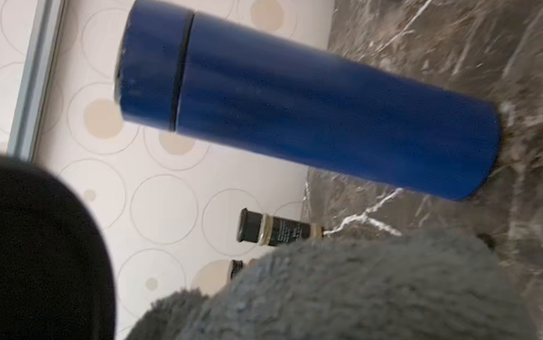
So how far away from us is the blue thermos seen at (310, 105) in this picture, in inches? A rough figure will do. Somewhere near 9 in.
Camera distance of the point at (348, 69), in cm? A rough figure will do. The camera is 23 cm from the point at (348, 69).
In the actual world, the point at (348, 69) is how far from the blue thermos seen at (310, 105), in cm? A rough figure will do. It comes to 3 cm.
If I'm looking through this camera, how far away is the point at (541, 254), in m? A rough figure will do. It's roughly 0.20 m from the lens.
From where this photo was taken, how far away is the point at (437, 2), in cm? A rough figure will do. Around 35 cm.
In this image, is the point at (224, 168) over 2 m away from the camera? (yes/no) no
